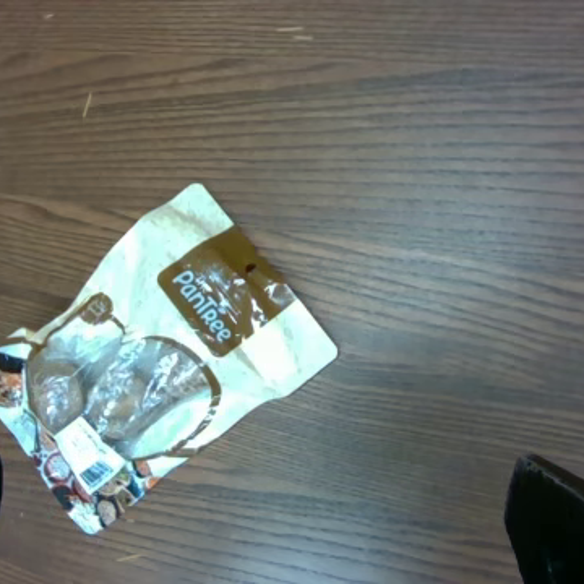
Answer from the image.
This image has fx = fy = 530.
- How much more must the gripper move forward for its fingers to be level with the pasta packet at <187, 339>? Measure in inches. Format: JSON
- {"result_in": 9.1}
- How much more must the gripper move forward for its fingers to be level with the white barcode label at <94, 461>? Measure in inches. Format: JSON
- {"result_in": 8.4}
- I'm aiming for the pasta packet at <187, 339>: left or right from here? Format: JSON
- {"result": "left"}
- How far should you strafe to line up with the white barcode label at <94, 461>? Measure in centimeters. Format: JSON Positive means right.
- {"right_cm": -11.0}
